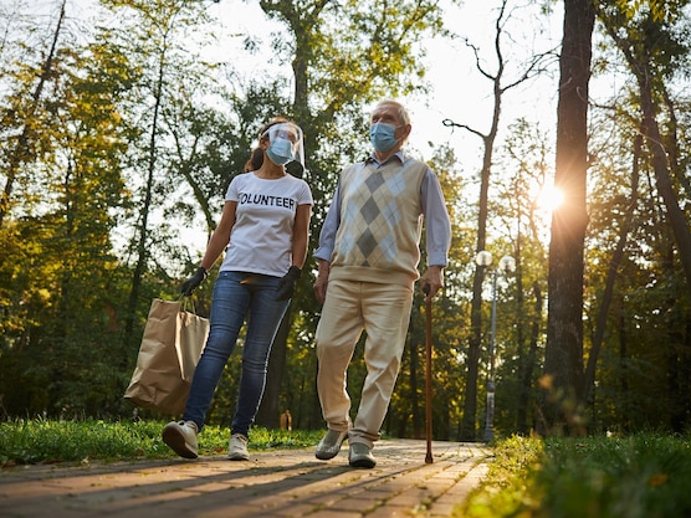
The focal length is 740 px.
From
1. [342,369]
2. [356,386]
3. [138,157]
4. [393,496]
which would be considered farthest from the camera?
[356,386]

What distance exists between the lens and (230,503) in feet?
9.24

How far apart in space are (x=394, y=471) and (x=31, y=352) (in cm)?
2729

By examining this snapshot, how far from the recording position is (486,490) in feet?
10.4

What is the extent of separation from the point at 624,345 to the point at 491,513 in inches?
1189

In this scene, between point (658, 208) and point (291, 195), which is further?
point (658, 208)

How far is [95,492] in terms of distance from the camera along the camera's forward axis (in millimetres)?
2864

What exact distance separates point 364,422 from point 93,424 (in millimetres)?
3579

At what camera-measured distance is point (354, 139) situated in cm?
1931

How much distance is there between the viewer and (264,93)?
19.0 m

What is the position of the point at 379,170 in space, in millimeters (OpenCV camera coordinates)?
(241, -622, 5229)

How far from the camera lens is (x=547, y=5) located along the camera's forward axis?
1306cm

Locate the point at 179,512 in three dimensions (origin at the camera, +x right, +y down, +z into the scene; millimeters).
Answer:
(-576, 880, 2558)

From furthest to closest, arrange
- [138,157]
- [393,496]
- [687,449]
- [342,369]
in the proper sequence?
[138,157] → [342,369] → [687,449] → [393,496]

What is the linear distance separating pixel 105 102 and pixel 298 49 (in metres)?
5.73

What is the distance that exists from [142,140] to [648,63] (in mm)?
13592

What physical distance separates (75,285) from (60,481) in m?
20.5

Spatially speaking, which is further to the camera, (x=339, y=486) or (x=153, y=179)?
(x=153, y=179)

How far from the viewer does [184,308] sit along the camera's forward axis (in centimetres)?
518

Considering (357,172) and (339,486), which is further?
(357,172)

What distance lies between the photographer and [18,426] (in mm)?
5367

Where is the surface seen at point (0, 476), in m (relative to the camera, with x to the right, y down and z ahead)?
(-1.49, 0.94, 3.16)

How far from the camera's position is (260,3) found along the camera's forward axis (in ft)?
63.0
